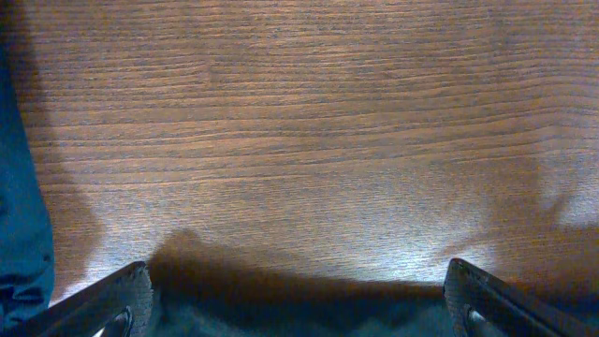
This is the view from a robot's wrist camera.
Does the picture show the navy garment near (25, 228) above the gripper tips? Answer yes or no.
Yes.
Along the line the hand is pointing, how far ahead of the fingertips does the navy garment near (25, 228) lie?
2in.
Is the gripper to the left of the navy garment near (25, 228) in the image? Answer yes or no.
No.
